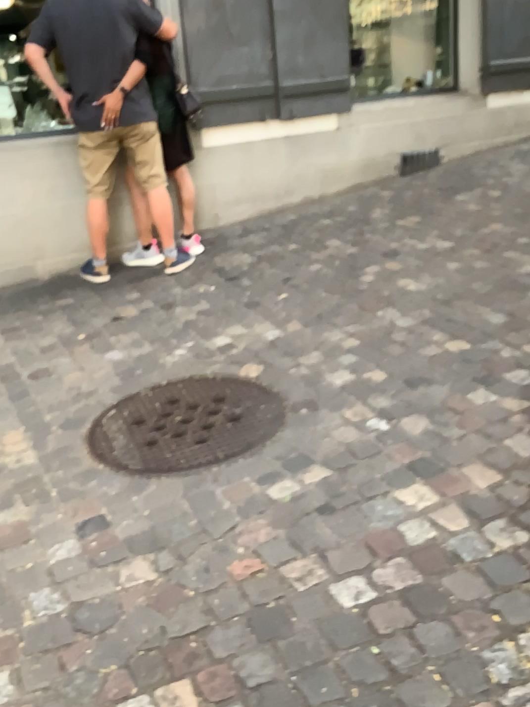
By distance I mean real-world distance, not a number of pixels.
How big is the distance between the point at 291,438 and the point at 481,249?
2.05 metres

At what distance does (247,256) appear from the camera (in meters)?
4.52

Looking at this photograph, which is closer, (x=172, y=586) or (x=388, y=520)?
(x=172, y=586)

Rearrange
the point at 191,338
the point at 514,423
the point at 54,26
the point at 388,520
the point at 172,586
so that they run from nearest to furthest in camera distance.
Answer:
the point at 172,586 → the point at 388,520 → the point at 514,423 → the point at 191,338 → the point at 54,26

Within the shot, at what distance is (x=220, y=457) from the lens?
2.59 metres

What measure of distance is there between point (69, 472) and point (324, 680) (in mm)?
1184

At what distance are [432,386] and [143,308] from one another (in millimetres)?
1663

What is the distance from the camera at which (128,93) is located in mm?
4176

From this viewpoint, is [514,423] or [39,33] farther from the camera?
[39,33]

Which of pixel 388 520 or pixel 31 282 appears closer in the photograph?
pixel 388 520

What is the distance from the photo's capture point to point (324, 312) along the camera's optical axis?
143 inches

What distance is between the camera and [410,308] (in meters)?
3.57

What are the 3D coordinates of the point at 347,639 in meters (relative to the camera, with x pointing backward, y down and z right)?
(-1.84, 0.64, 0.19)

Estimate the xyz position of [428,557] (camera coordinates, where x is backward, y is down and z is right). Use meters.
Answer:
(-2.06, 0.52, 0.42)

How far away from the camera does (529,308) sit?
3424mm

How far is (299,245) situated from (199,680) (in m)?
3.14

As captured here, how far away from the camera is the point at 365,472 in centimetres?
242

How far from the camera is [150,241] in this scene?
181 inches

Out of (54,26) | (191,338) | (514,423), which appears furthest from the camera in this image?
(54,26)

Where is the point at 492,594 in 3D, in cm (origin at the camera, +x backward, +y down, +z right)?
(-193, 57, 54)

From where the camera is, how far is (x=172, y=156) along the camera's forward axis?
454cm

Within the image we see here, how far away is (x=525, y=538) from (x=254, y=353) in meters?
1.51

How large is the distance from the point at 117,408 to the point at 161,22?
2295 millimetres
